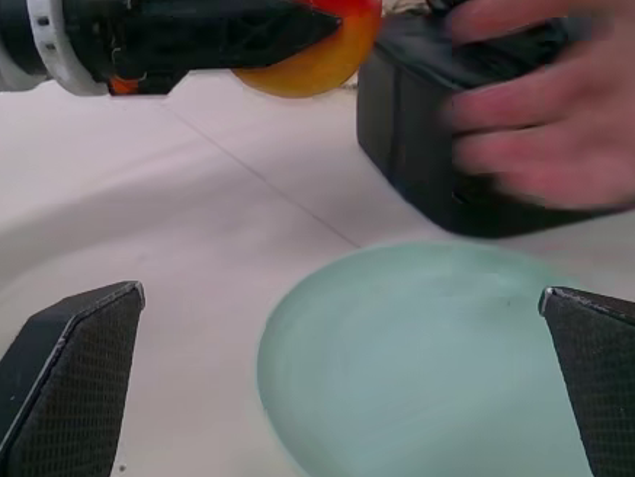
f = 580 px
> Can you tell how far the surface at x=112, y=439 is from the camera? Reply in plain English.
Roughly 81 millimetres.
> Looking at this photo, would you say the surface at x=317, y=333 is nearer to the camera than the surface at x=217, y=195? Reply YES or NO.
YES
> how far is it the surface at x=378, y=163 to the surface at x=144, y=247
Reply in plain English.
Roughly 194 millimetres.
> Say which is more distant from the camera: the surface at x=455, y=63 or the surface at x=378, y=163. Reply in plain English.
I'd go with the surface at x=378, y=163.
